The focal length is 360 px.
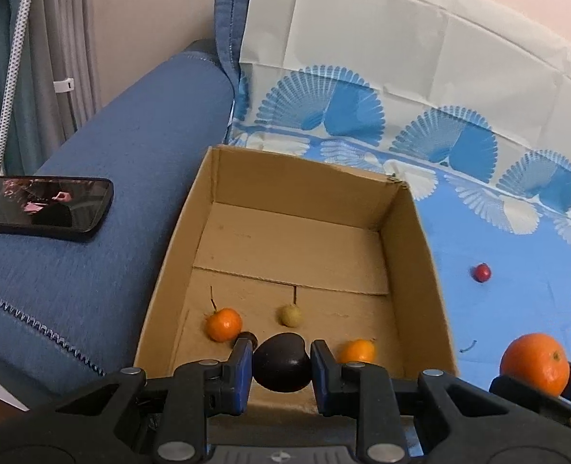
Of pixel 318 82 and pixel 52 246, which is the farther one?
pixel 318 82

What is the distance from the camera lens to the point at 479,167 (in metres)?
0.739

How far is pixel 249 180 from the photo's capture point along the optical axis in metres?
0.503

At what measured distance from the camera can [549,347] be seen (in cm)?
12.2

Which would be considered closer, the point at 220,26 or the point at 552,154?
the point at 220,26

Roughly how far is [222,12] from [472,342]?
2.423ft

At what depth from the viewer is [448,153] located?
2.400 ft

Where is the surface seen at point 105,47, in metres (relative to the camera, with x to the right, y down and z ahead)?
(-0.514, -0.544, 0.837)

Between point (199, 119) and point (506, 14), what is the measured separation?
2.208ft

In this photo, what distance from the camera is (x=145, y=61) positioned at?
34.25 inches

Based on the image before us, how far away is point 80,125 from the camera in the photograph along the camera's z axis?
32.08 inches

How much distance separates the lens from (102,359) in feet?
0.853

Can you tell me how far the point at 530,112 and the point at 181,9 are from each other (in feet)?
2.911

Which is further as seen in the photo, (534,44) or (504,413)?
(534,44)

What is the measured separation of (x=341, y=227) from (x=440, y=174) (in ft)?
1.172

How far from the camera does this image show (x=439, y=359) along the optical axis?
31.1 centimetres

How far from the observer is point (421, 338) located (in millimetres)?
357

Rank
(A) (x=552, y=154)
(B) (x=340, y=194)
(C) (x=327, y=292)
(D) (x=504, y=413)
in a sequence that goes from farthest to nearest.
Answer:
(A) (x=552, y=154) → (B) (x=340, y=194) → (C) (x=327, y=292) → (D) (x=504, y=413)

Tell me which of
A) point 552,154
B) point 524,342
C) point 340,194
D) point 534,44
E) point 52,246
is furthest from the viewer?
point 552,154

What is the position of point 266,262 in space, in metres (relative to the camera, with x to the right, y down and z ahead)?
(-0.025, 0.040, 0.468)

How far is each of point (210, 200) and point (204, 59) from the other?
1.154 ft

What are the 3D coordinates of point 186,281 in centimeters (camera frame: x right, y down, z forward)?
(-11.7, 5.8, 41.0)

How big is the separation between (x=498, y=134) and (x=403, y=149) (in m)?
0.237
